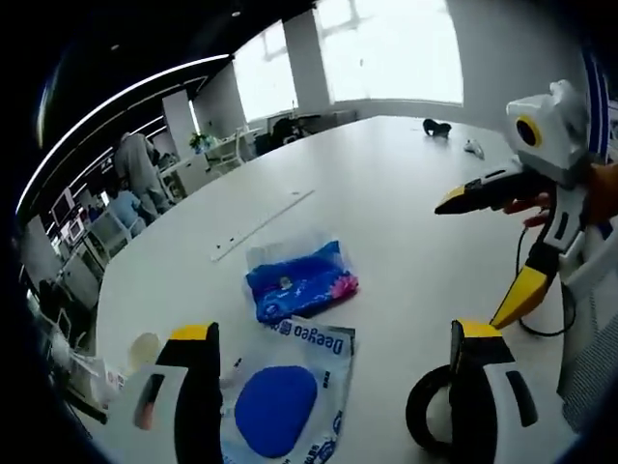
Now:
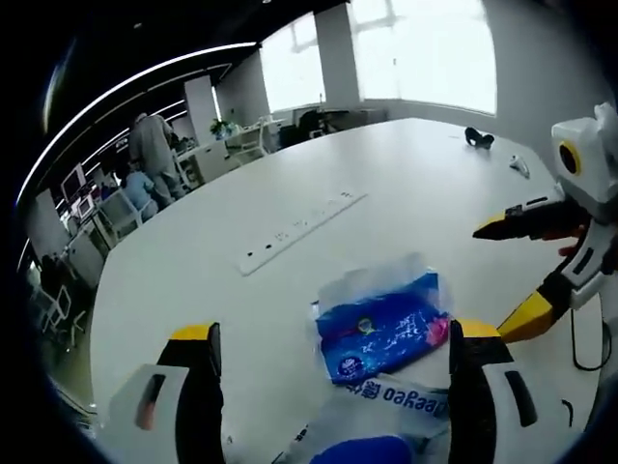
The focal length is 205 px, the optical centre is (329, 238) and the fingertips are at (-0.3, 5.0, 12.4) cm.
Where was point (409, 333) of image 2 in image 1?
[318, 287]
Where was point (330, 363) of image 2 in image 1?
[258, 309]
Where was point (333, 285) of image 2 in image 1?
[258, 252]
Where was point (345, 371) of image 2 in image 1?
[267, 313]
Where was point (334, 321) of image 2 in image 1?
[260, 276]
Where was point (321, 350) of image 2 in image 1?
[253, 300]
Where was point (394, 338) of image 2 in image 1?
[305, 290]
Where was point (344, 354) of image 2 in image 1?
[268, 302]
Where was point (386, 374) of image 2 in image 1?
[297, 316]
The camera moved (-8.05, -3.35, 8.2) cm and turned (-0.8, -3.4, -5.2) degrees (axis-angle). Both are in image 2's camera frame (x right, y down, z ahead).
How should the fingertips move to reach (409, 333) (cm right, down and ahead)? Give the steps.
Match in image 1: (318, 287)
Lens distortion: too large to triangulate
Depth by eye: about 16.8 cm
Right of the camera: about 7.6 cm
Down from the camera: about 8.9 cm
From the fingertips = (right, down, depth) - fingertips = (7.6, 8.9, 16.8) - (-0.3, 5.0, 12.4) = (7.9, 3.9, 4.4) cm
Between the fingers? no
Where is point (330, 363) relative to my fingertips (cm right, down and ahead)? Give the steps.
Match in image 1: (258, 309)
Lens distortion: too large to triangulate
Depth by eye: about 15.3 cm
Right of the camera: about 0.1 cm
Down from the camera: about 10.8 cm
From the fingertips = (right, down, depth) - fingertips = (0.1, 10.8, 15.3) - (-0.3, 5.0, 12.4) = (0.4, 5.8, 2.9) cm
Between the fingers? no
